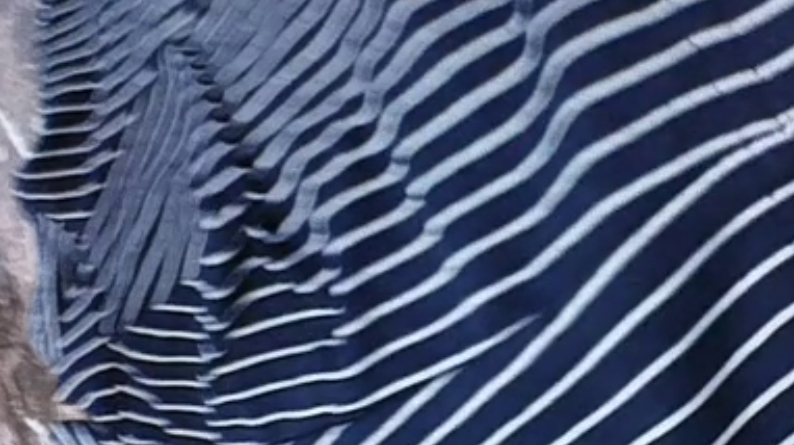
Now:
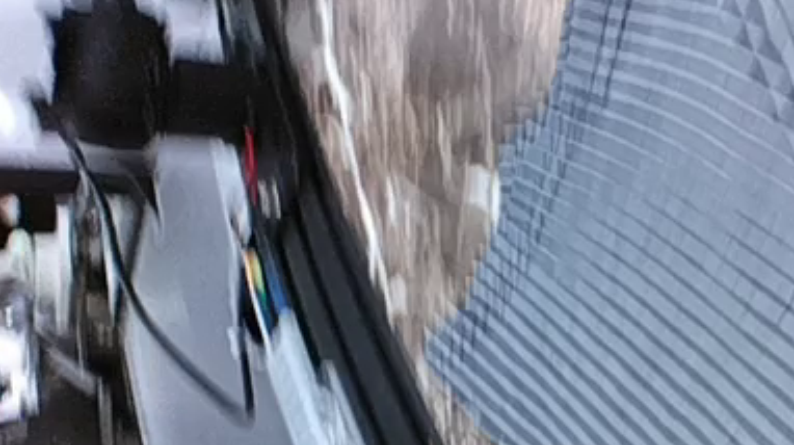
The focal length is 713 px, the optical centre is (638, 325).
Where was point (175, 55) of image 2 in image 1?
out of view
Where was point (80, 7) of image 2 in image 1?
out of view
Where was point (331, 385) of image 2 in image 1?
out of view
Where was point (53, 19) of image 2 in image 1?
out of view
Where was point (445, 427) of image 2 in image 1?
out of view
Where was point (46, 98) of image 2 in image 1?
out of view
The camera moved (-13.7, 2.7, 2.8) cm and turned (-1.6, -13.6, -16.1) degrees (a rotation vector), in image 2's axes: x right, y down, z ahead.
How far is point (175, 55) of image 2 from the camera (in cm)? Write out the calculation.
In image 1: out of view, so can't triangulate
Depth by eye ≈ 32.3 cm
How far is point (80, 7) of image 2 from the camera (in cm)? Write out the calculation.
In image 1: out of view, so can't triangulate
Depth by eye ≈ 25.9 cm
